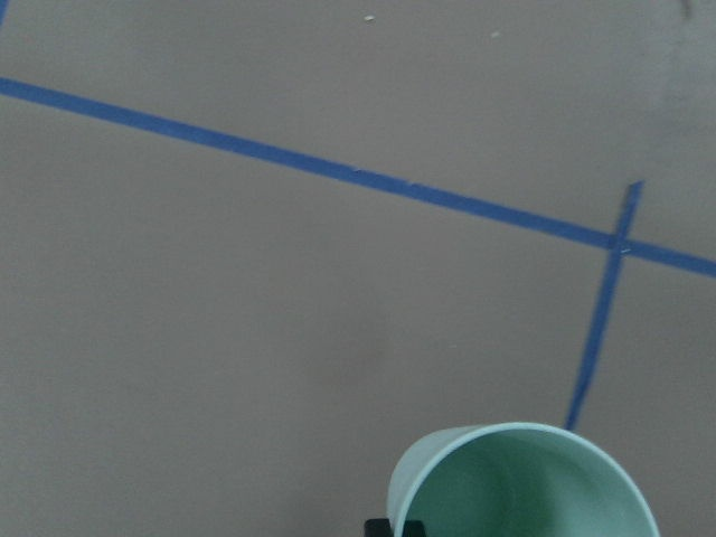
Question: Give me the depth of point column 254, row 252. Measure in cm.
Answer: 30.7

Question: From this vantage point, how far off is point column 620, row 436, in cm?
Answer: 30.8

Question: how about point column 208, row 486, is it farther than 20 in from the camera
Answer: no

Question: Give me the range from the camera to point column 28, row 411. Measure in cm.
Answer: 29.9

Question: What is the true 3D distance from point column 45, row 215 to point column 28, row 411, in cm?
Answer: 11.4

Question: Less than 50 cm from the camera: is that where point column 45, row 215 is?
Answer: yes

